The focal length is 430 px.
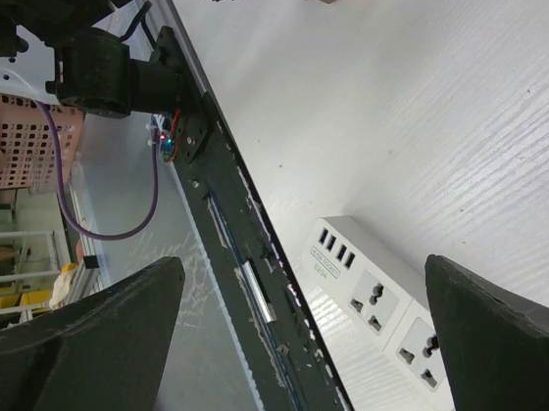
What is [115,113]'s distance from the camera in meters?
0.500

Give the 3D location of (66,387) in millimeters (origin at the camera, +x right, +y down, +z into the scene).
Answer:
(-39, 34, 81)

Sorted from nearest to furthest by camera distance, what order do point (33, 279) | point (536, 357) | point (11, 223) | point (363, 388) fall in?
point (536, 357) → point (363, 388) → point (33, 279) → point (11, 223)

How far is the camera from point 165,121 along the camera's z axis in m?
0.603

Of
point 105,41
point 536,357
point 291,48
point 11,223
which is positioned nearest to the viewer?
point 536,357

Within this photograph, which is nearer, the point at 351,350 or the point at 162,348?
the point at 162,348

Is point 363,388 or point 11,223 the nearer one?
point 363,388

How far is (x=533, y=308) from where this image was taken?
0.295 ft

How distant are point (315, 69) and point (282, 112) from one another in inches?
2.13

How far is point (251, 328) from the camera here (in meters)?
0.448

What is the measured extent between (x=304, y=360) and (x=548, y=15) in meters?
0.320

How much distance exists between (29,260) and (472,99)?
16.688 ft

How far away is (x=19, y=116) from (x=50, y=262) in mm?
4278

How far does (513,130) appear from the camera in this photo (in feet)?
0.782

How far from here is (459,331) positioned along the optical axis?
0.112m

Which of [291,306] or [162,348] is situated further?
[291,306]

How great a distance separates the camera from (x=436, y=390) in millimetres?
245

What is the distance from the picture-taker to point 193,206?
54.1 centimetres

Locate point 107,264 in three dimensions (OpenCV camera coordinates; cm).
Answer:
(-31.3, 11.3, 82.0)

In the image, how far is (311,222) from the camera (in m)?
0.377

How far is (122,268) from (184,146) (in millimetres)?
320

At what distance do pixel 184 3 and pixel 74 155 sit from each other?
0.537 m

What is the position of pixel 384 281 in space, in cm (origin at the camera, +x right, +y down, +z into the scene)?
(7.4, 5.1, 27.6)
